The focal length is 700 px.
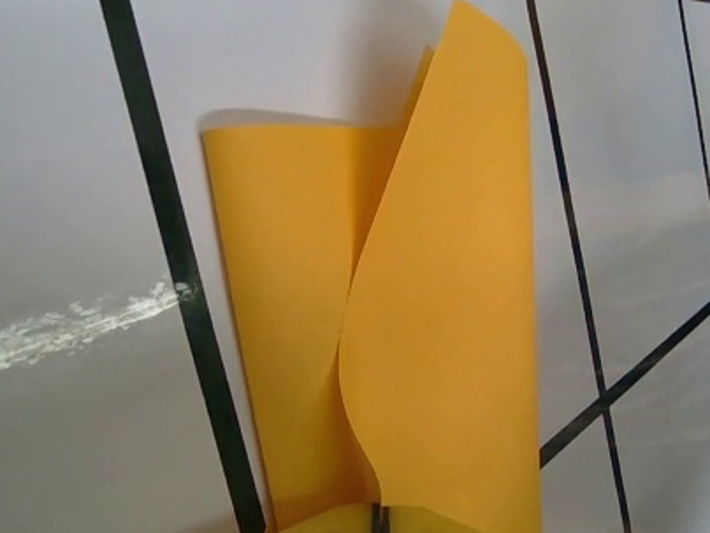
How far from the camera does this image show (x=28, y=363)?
0.071 meters

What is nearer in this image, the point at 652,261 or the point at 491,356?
the point at 491,356

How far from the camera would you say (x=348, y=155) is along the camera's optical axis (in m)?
0.101

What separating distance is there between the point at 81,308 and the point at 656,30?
190 millimetres

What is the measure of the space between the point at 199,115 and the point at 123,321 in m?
0.028

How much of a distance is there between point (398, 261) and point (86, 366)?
4.6 cm

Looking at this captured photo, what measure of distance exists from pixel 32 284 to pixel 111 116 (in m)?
0.021

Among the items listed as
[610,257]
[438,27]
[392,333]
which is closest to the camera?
[392,333]

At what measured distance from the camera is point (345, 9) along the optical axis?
0.110 metres

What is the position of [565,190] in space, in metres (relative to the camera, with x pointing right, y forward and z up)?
(0.047, 0.156, 0.017)

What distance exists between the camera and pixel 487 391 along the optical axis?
0.108 meters

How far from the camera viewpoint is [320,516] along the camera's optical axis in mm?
85

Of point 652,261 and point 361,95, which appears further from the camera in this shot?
point 652,261

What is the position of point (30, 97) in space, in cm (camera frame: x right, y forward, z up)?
(-3.4, 7.4, 1.8)

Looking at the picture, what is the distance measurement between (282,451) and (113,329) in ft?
0.091

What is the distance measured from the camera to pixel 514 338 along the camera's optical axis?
0.369 feet

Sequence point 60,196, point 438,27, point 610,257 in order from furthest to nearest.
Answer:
point 610,257, point 438,27, point 60,196

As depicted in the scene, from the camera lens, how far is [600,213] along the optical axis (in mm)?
167

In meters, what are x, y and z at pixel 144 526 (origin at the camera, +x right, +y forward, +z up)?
(-0.024, 0.078, -0.030)

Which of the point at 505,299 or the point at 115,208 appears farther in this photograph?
the point at 505,299

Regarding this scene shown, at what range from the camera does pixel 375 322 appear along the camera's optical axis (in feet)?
0.325

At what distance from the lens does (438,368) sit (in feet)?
0.339

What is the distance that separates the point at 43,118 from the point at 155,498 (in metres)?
0.044
